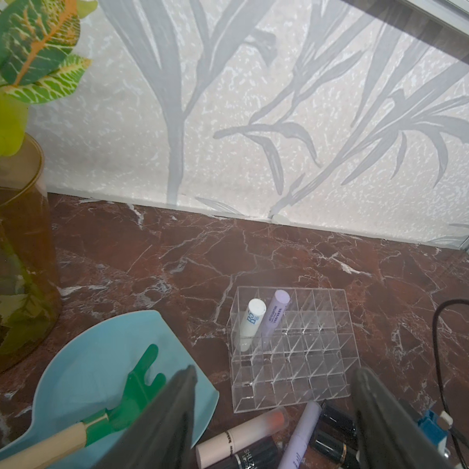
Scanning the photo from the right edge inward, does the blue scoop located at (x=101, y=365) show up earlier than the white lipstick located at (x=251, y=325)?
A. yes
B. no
B
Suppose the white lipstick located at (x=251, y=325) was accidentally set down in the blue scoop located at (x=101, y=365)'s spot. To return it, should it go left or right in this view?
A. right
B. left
A
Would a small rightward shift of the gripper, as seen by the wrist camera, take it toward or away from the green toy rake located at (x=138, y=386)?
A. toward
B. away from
B
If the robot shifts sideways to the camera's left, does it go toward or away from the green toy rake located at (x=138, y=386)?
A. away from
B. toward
B
